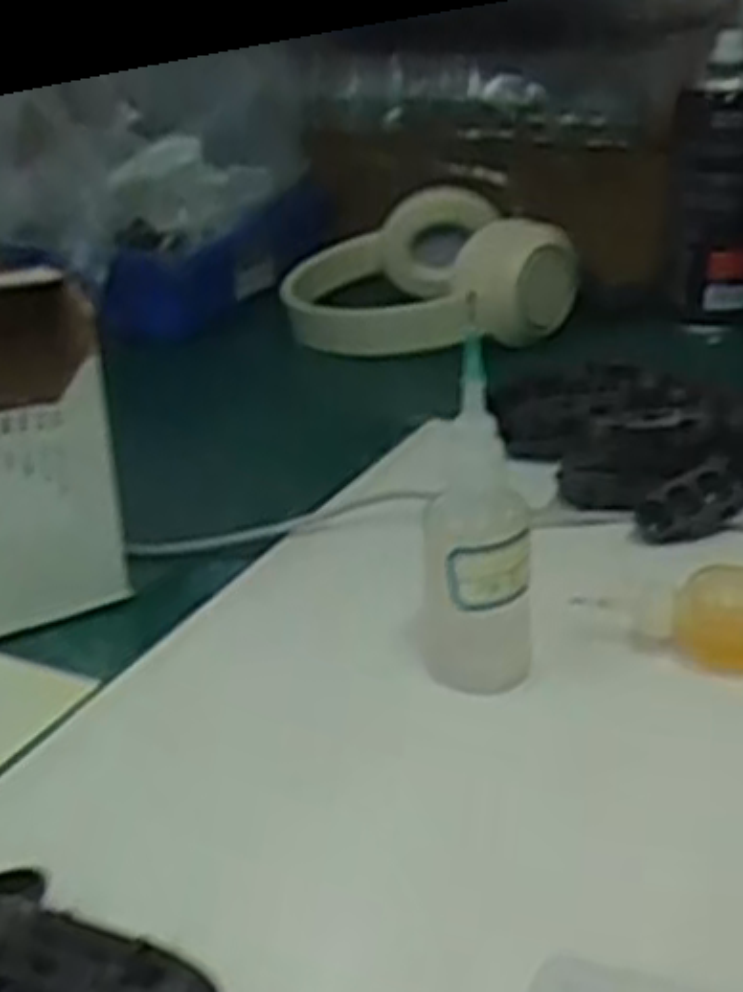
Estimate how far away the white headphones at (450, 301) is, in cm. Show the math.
Opposite edges: (280, 286), (578, 261)
Physical size ≈ 19.4 cm
Apparent size = √((578 - 280)² + (286 - 261)²) = 299 px
Focal length ≈ 1290 px
Depth = focal length · physical size / apparent size = 1290 · 19.4 / 299 = 83.7 cm
